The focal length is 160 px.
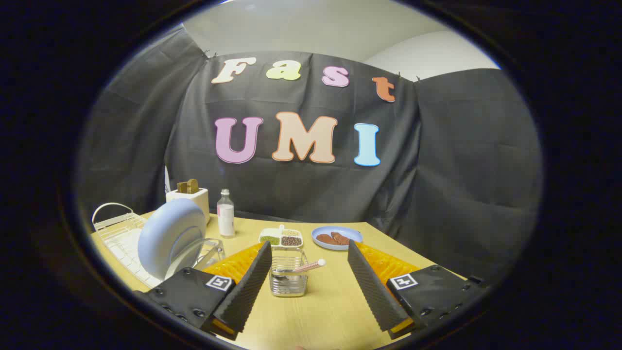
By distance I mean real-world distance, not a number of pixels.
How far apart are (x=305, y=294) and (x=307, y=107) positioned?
98.0cm

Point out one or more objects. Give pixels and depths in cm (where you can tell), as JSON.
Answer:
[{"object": "white holder", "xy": [201, 198], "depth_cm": 50.0}, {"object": "blue dish", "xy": [337, 237], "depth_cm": 56.6}, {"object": "small divided tray", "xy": [281, 237], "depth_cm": 53.3}, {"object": "white wire dish rack", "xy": [122, 233]}, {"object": "wooden table", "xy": [336, 310]}, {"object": "clear bottle", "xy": [226, 213]}]

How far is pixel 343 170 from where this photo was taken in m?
0.93

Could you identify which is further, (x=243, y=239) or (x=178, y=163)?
(x=178, y=163)

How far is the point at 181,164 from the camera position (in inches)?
29.08

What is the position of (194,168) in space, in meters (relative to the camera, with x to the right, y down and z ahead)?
(-0.722, -0.090, 0.763)

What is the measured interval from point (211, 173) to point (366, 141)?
0.98 meters

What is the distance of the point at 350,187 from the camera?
0.95m

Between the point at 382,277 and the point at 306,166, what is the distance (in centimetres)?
84.1

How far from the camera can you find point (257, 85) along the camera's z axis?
2.514 feet

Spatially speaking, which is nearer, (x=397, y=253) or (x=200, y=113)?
(x=397, y=253)

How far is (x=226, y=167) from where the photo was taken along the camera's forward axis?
0.81 metres

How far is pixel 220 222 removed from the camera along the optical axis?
0.47m

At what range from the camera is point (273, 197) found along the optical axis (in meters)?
0.89

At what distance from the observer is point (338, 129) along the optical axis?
897mm

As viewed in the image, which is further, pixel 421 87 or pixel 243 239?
pixel 421 87

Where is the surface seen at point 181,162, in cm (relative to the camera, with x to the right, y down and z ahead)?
(-84.0, -13.6, 73.6)

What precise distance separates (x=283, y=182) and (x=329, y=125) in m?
0.47
